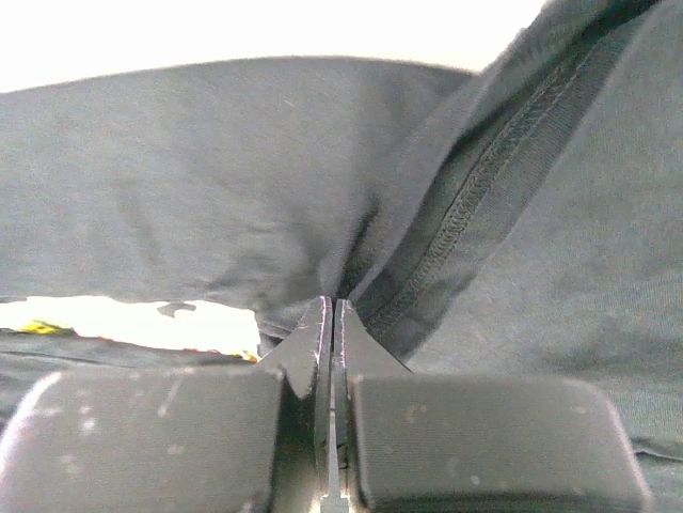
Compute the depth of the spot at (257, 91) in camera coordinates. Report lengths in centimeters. 16.4
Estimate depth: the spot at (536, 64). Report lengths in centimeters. 13.3
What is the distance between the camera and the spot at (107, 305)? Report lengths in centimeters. 23.4
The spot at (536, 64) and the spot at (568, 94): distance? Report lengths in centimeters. 1.5
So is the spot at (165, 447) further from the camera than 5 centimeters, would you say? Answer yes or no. No.
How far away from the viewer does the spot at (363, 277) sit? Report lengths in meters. 0.177
